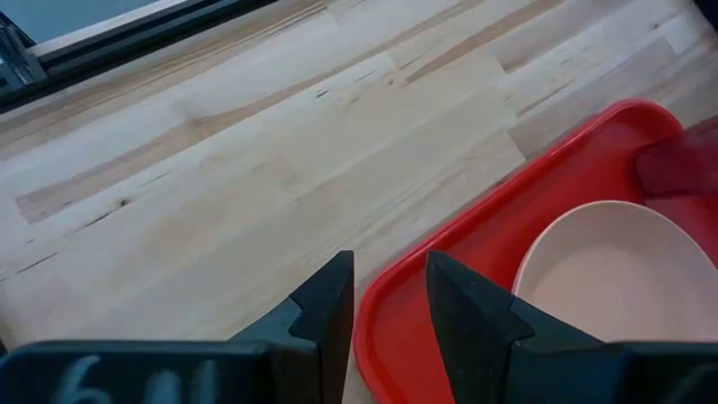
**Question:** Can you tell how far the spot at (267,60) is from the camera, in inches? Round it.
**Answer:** 14 inches

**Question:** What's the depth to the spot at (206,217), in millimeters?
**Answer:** 311 millimeters

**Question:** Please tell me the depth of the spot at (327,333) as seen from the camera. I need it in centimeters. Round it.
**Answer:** 6 centimeters

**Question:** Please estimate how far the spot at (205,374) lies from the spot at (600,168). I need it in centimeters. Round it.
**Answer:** 47 centimeters

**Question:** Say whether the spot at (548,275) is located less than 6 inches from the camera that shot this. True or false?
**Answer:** False

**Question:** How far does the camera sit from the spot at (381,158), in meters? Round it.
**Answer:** 0.36 meters

